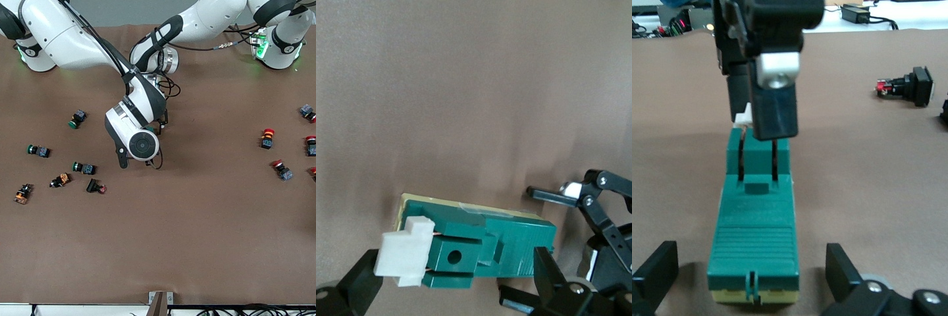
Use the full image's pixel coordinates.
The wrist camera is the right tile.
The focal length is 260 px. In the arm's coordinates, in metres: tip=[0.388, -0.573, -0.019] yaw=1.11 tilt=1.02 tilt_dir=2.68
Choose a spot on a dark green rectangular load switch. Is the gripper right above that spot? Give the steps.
Dark green rectangular load switch: at (753, 231)
Where the gripper would land: (751, 257)
Offset right in the picture ≈ 0.003 m
Offset up in the picture ≈ -0.011 m, ignoring height (the point only appears above the landing spot because of the viewpoint)
Picture right, in the arm's axes = (cos(yaw), sin(yaw)) = (cos(1.11), sin(1.11)) = (0.445, 0.896)
Picture up, in the arm's axes = (-sin(yaw), cos(yaw)) = (-0.896, 0.445)
Move = offset right × picture right + offset up × picture up = 0.003 × (0.445, 0.896) + (-0.011) × (-0.896, 0.445) = (0.011, -0.002) m
Goal = tip + move = (0.388, -0.573) + (0.011, -0.002) = (0.399, -0.575) m
Length of the move = √(0.011² + (-0.002)²) = 0.011 m
Lined up (within 0.02 m)? 0.011 < 0.02, so yes
